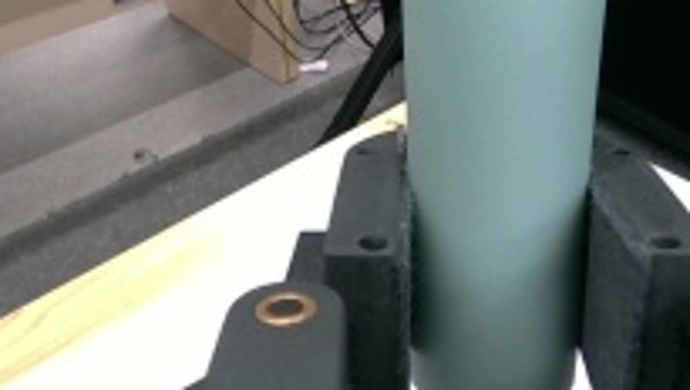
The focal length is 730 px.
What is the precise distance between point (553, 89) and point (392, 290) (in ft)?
0.095

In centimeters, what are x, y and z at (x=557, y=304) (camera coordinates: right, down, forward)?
(2.7, 1.4, 9.3)

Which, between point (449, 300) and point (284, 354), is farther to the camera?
point (449, 300)

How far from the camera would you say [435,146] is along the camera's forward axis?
86 millimetres

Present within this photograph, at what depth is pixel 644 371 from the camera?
0.078 meters

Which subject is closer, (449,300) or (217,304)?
(449,300)

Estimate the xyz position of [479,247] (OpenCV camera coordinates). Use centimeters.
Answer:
(1.7, 0.6, 8.9)

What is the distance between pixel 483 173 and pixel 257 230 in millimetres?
489

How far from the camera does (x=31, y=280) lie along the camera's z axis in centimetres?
141.2

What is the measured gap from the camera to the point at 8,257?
145.9cm

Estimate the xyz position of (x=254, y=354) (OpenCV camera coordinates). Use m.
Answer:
(-0.008, 0.014, 0.066)

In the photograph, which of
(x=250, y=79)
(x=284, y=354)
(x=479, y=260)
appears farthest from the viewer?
(x=250, y=79)

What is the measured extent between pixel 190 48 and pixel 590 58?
2029 millimetres

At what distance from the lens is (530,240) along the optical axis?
0.088m

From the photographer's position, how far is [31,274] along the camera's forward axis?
1426 millimetres

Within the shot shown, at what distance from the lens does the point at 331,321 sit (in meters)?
0.070

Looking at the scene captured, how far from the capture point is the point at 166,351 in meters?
0.471

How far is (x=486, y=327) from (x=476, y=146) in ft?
0.080

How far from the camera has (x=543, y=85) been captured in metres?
0.080

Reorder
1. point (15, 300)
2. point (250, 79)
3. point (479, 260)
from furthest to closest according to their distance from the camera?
point (250, 79)
point (15, 300)
point (479, 260)

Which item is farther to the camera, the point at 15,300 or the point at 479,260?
the point at 15,300

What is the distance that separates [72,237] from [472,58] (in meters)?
1.513

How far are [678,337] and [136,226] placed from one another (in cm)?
149.2
